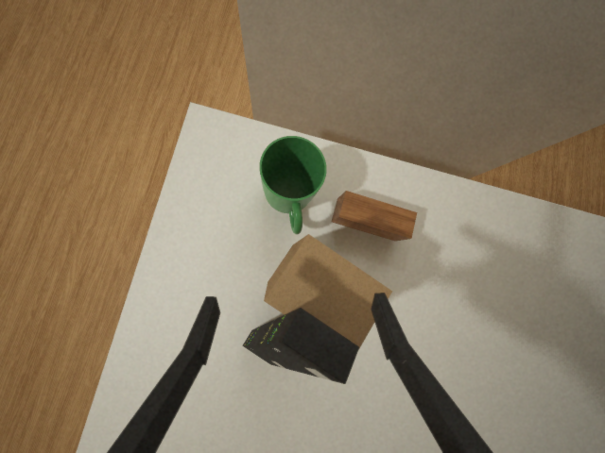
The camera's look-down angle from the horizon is 80 degrees.
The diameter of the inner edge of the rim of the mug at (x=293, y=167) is 2.7 in.
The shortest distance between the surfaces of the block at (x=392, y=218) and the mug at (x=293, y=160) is 1.4 in.
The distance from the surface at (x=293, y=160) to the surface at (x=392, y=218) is 6.0 in.
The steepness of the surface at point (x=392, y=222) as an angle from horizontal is 0 degrees.
